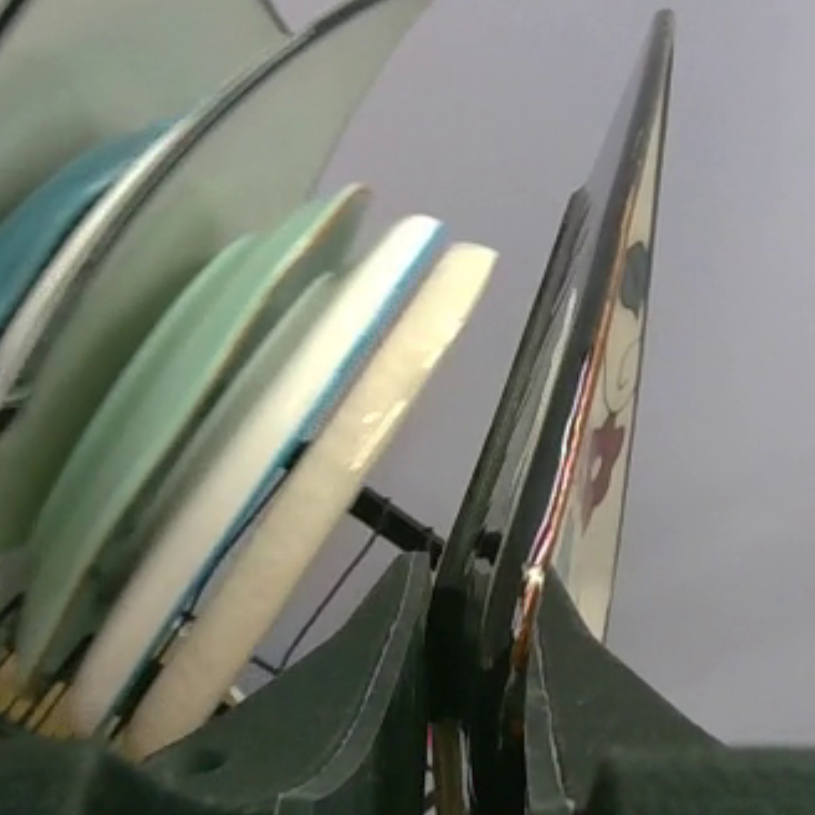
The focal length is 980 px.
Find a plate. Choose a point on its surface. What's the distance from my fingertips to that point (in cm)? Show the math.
Where the fingertips would meet: pixel (476, 582), depth ≈ 14.9 cm
Plate: pixel (222, 316), depth ≈ 24.7 cm
Forward = object depth - fingertip depth = 24.7 - 14.9 = 9.8 cm
Right of the fingertips ≈ -6.9 cm
Down from the fingertips ≈ -5.5 cm
Straight-line distance = √(forward² + right² + down²) = √(9.8² + (-6.9)² + (-5.5)²) = 13.2 cm
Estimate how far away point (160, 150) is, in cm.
20.1
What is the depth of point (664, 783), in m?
0.03
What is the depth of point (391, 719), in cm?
9.0
